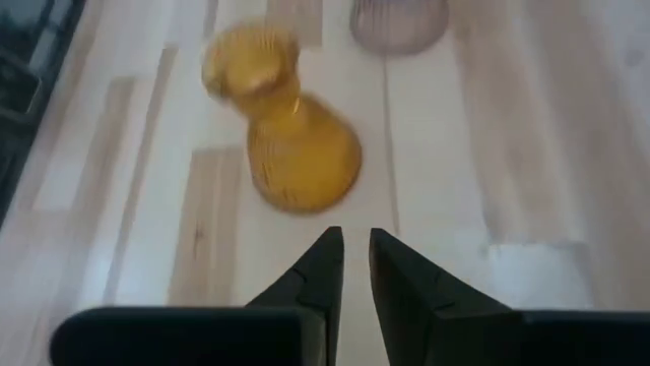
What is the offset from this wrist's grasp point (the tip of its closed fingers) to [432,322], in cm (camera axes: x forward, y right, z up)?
(-5.0, 0.8, -0.6)

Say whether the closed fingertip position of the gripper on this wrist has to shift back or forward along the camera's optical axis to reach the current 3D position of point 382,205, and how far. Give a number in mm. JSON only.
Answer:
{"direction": "forward", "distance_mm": 77}

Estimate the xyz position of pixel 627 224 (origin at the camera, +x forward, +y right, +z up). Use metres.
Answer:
(0.159, 0.145, -0.019)

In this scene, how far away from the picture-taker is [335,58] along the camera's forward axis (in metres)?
0.23

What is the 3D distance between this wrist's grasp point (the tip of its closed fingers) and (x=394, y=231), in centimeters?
7.5

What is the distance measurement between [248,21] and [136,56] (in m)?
0.10

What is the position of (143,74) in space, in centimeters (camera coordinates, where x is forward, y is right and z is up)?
(26.3, -14.6, 8.8)

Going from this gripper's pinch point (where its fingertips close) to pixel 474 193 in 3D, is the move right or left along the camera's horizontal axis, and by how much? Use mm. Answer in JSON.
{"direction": "right", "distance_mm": 70}

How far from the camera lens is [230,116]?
0.756ft

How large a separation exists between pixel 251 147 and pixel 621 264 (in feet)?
0.61

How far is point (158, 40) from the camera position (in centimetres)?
27.5

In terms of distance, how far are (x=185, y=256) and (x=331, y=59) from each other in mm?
161

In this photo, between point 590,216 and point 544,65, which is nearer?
point 590,216

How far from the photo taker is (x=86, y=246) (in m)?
0.21

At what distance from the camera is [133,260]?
0.669 feet

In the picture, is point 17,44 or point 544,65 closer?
point 544,65

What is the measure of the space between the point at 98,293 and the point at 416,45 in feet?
0.84

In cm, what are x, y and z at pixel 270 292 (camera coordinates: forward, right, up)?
(6.5, -1.1, -2.1)

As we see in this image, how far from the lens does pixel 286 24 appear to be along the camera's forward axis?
0.25 m

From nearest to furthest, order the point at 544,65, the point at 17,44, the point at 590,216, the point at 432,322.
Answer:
the point at 432,322, the point at 590,216, the point at 544,65, the point at 17,44

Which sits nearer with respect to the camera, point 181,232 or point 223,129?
point 181,232

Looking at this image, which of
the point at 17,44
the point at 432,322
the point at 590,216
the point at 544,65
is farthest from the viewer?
the point at 17,44

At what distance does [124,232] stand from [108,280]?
3.0 centimetres

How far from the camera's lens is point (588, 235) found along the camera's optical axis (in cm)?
16.0

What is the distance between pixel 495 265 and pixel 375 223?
2.48 inches

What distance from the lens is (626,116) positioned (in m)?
0.18

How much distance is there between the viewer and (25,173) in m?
0.25
